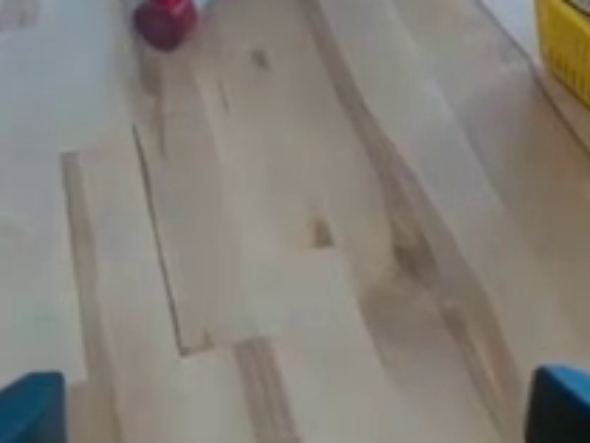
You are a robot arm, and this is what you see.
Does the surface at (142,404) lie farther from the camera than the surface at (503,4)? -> no
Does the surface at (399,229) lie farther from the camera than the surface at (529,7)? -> no
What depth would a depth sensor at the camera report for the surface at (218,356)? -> Its depth is about 42.5cm.
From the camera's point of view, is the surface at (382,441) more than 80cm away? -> no
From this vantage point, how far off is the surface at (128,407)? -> The camera is 40.9cm from the surface at (128,407).
